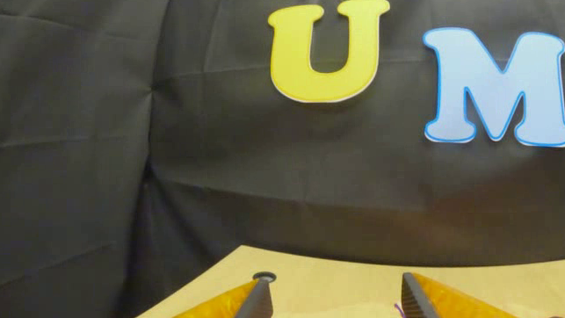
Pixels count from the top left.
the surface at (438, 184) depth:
611 millimeters
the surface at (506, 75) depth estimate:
508 millimeters
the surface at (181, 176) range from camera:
934 millimeters
